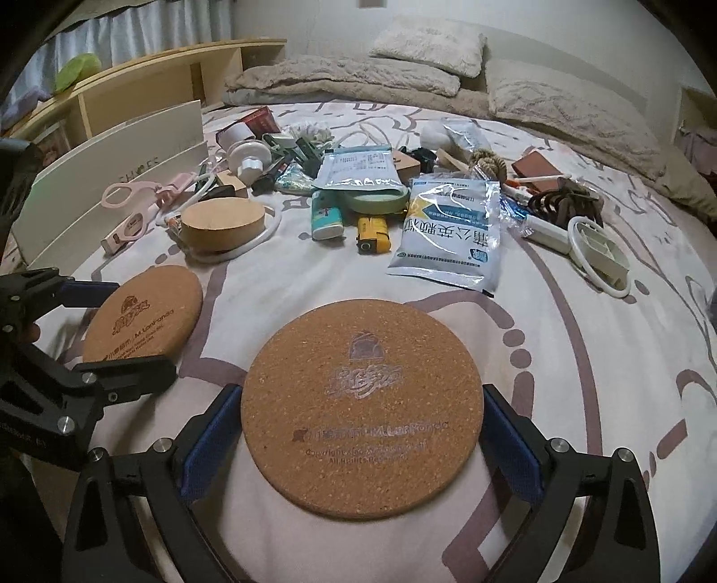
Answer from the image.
Prompt: In a smallest-to-largest lineup, would putting the blue-white sachet seen at (452, 233) before the yellow lighter be a mistake?
(1) no
(2) yes
Response: 2

Prompt: Would a computed width ratio of the yellow lighter over the blue-white sachet seen at (452, 233) below one be a mistake?
(1) no
(2) yes
Response: 1

